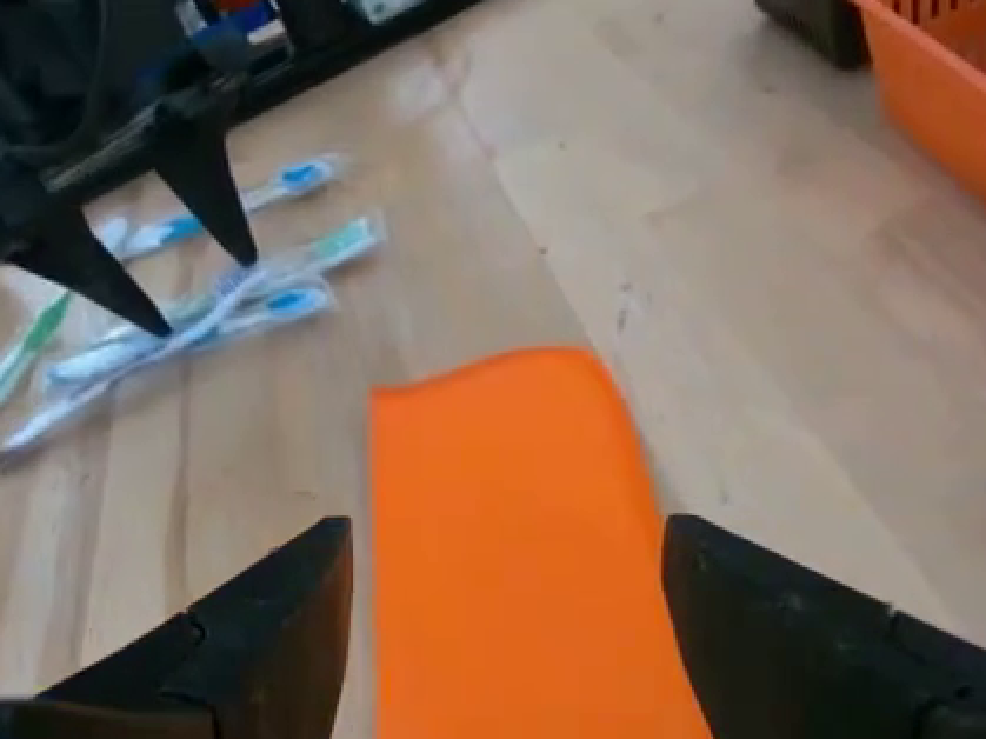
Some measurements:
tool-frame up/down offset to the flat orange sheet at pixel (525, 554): 7.5 cm down
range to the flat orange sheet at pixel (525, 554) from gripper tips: 14.6 cm
